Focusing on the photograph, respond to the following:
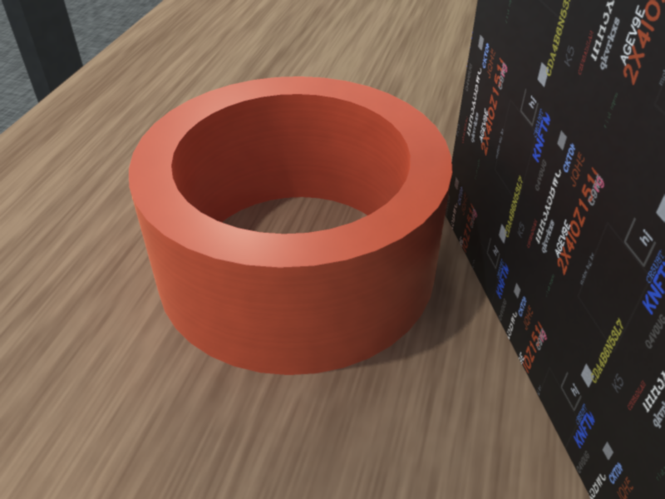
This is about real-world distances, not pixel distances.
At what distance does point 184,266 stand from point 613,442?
121mm

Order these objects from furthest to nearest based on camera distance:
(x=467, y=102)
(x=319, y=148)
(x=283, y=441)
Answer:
1. (x=319, y=148)
2. (x=467, y=102)
3. (x=283, y=441)

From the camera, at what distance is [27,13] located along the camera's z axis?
1.35 m

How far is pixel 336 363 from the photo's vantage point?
198 mm

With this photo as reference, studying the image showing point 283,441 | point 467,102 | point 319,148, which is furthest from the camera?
point 319,148

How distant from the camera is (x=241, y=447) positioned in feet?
0.59

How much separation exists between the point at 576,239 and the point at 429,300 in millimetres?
72

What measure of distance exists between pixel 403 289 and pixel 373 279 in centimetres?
1.8

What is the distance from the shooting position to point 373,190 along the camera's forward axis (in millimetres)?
244

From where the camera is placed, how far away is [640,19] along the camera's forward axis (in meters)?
0.12

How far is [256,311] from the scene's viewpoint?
0.18m

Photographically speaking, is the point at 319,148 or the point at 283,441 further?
the point at 319,148

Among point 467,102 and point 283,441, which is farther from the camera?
point 467,102

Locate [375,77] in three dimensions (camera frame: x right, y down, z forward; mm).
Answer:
(23, -91, 337)

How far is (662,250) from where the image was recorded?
12.7 centimetres

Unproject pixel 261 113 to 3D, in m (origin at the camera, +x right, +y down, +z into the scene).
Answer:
(-0.026, -0.050, 0.233)

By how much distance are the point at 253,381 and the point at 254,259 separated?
4.8 cm

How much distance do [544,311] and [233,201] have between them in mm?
128

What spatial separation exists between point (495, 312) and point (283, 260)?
8.6 centimetres

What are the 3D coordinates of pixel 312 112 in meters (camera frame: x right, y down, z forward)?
(-0.008, -0.051, 0.235)

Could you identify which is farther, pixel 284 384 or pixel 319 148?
pixel 319 148

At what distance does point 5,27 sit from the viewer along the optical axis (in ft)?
7.00

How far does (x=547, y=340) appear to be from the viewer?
0.595ft
